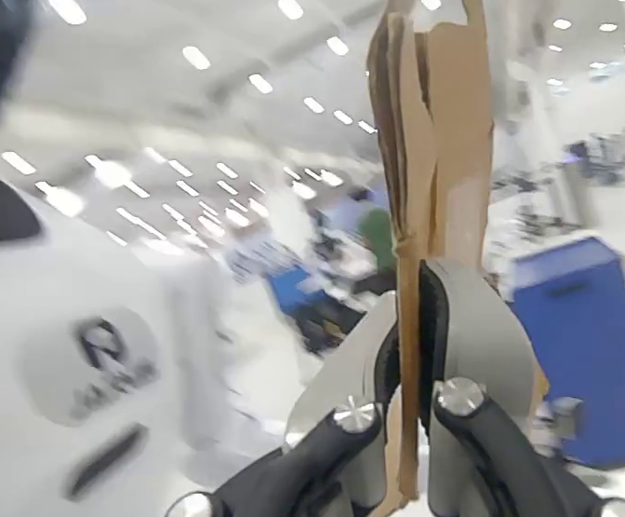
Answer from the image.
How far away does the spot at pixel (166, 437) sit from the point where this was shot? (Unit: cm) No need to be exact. approx. 35cm
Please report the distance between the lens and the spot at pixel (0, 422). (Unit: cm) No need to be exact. approx. 23cm
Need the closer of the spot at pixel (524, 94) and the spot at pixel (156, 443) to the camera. the spot at pixel (156, 443)
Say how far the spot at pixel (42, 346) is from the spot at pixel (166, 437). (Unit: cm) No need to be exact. approx. 13cm
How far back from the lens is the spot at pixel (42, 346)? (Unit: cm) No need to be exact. approx. 26cm
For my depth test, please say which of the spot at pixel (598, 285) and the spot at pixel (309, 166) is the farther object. the spot at pixel (309, 166)
